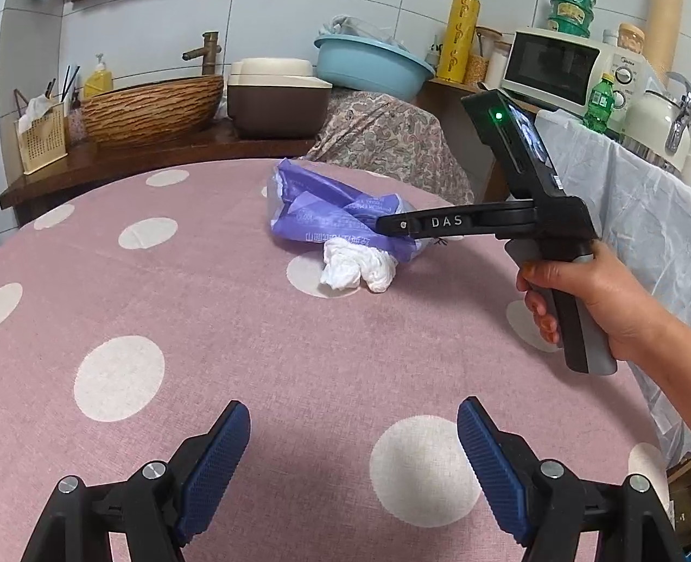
Prompt: If you measured from the camera, would the woven basin located at column 152, row 108 or the white microwave located at column 554, row 67 be closer? Return JSON.
Response: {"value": "woven basin"}

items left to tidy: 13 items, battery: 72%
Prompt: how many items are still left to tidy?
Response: 13 items

Prompt: Say the depth of the light blue tub located at column 372, row 67. Answer in cm. Return JSON.
Response: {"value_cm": 72.2}

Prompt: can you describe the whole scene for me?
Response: it's a home interior with a tiled wall, where a person's hand holds a handheld gripper device over a covered table. a purple package and a crumpled white wad sit near the far side. behind them are a woven basin with a tap, a blue tub, a microwave and a kettle.

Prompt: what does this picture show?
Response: a hand holds a black and grey gripper tool next to a purple plastic package and some crumpled white tissue.

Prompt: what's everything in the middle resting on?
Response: a pink cloth with white dots

